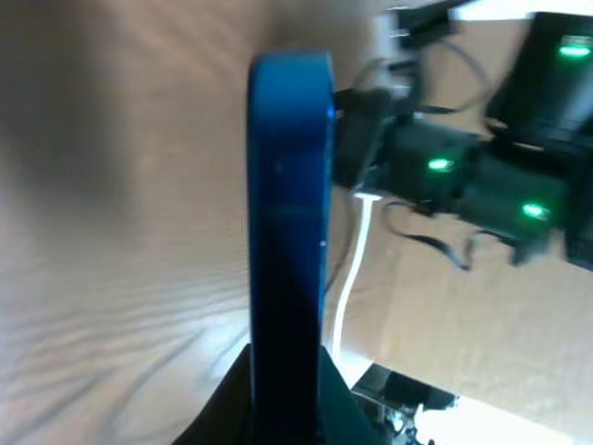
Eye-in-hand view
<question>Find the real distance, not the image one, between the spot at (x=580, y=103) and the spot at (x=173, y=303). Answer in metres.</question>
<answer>0.266 metres</answer>
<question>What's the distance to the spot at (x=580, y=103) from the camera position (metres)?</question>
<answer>0.210 metres</answer>
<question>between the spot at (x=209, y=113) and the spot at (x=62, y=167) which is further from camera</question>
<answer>the spot at (x=209, y=113)</answer>
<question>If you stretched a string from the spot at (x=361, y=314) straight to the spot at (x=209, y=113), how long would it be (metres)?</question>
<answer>0.560 metres</answer>
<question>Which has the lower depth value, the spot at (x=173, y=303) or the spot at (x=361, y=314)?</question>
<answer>the spot at (x=173, y=303)</answer>
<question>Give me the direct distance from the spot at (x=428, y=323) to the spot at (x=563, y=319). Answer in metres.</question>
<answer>0.266 metres</answer>
